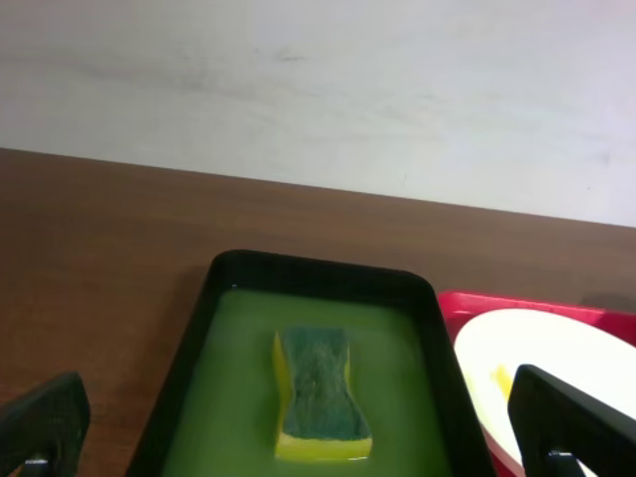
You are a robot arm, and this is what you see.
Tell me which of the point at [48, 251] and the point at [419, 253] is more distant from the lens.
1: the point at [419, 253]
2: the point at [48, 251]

1: the point at [419, 253]

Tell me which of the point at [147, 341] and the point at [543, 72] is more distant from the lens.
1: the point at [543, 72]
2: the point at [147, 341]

1: the point at [543, 72]

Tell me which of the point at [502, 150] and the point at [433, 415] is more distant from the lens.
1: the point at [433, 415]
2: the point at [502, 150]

2: the point at [502, 150]

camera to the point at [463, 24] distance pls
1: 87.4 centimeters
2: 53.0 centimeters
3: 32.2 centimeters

2: 53.0 centimeters

